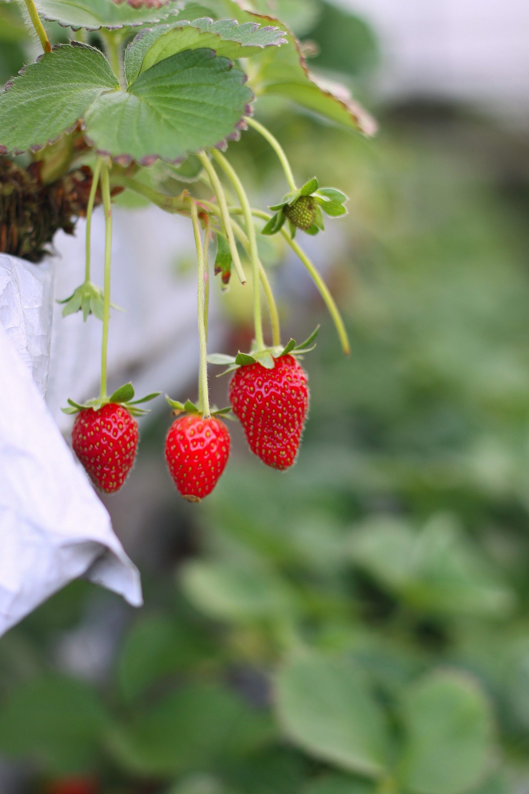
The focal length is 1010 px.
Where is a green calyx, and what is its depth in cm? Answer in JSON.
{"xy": [264, 355], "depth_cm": 38.7}
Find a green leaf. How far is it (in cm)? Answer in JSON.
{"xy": [171, 109], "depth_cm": 34.7}
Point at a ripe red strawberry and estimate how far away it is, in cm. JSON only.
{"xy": [272, 408], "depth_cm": 38.3}
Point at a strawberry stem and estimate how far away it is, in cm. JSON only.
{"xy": [107, 277], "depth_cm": 36.4}
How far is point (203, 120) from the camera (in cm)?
34.2
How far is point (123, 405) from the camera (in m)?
0.386
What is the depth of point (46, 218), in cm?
41.0
